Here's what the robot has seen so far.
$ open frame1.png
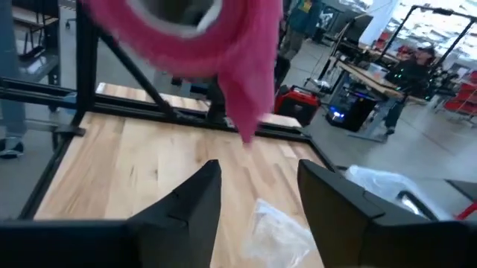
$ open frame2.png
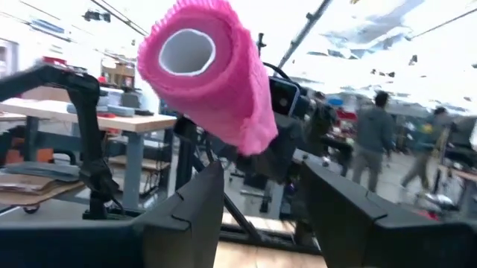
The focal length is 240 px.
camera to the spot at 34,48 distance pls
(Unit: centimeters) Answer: 437 centimeters.
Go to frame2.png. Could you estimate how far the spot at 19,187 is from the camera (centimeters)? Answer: 153 centimeters.
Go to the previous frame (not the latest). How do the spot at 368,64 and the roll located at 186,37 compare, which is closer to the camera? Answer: The roll located at 186,37.
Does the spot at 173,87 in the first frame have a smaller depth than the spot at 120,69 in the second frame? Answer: Yes.
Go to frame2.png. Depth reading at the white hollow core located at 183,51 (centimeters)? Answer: 9 centimeters.
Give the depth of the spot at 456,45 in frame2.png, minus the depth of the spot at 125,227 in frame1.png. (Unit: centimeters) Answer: 403 centimeters.
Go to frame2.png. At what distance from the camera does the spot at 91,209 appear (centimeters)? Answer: 70 centimeters.
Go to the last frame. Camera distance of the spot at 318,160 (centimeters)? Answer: 24 centimeters.
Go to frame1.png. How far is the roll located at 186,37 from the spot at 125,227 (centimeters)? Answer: 5 centimeters.
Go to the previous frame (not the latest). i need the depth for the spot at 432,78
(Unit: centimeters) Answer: 328 centimeters.
